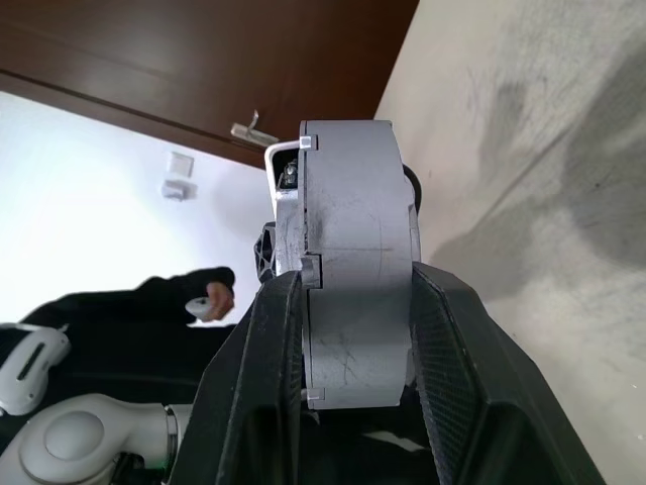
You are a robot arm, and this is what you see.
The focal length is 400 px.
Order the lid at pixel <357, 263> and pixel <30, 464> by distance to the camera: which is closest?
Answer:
The lid at pixel <357, 263>
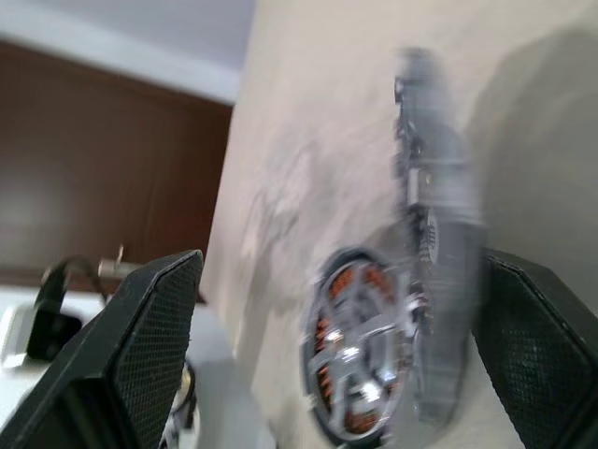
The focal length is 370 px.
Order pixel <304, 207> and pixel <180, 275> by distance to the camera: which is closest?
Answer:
Pixel <180, 275>
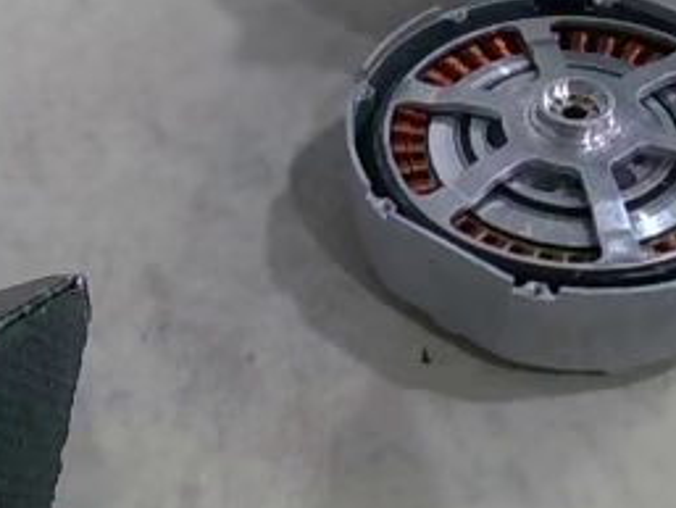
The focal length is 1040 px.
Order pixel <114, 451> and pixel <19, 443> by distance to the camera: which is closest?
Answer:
Pixel <19, 443>
